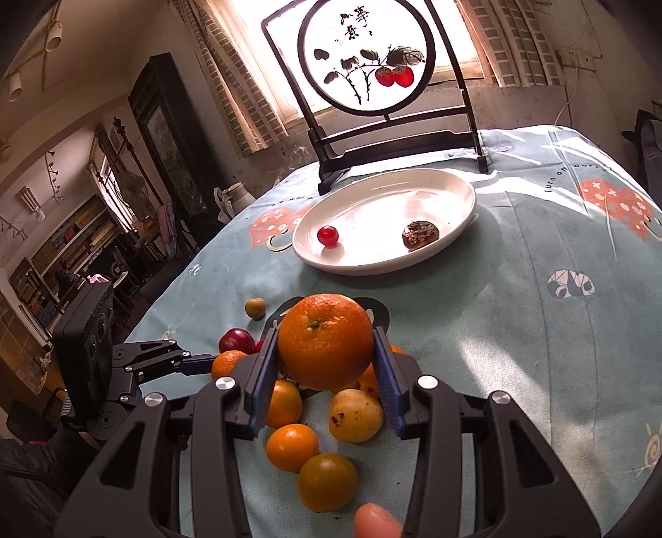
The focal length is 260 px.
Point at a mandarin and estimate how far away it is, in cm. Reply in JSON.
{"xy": [325, 340], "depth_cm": 9.8}
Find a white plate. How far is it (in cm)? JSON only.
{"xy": [378, 224], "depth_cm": 34.6}
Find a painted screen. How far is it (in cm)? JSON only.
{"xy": [368, 62], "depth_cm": 36.8}
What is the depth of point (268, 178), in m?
1.48
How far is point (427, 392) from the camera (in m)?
0.07
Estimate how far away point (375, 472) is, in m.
0.12
